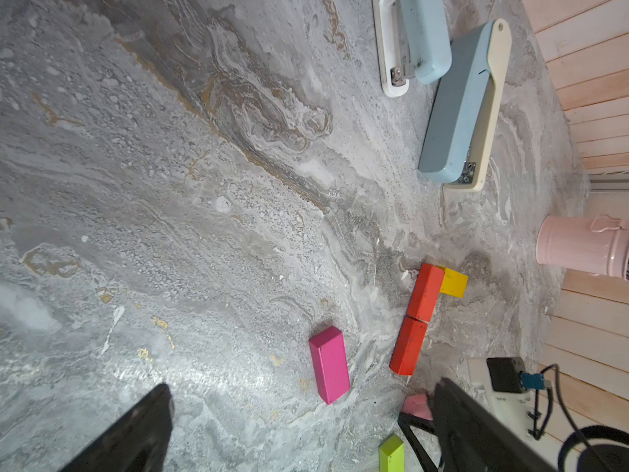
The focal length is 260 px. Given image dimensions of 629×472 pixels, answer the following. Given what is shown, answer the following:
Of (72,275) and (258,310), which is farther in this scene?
(258,310)

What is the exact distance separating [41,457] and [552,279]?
80.8cm

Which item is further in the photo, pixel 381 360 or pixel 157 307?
pixel 381 360

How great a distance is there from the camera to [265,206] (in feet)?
0.631

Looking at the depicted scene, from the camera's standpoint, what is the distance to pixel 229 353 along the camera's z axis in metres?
0.191

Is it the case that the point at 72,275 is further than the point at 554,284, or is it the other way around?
the point at 554,284

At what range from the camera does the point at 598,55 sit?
1.333ft

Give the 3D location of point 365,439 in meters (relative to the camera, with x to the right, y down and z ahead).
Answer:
(0.057, 0.214, 0.296)

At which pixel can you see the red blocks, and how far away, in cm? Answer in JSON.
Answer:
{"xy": [424, 292], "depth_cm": 29.7}

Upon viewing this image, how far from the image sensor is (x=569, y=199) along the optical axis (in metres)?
0.578

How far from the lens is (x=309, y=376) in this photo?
0.238 meters

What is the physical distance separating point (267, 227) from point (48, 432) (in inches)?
6.48

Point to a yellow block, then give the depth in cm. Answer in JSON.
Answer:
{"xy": [455, 281], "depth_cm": 32.9}

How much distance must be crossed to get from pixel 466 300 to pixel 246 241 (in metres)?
0.339

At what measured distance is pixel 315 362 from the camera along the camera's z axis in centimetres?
23.3

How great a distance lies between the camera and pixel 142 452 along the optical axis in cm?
7.3

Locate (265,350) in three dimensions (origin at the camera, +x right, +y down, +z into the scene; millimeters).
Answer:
(-39, 86, 208)

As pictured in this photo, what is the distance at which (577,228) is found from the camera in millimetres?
468

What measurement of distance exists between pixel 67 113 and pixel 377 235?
23.5 cm
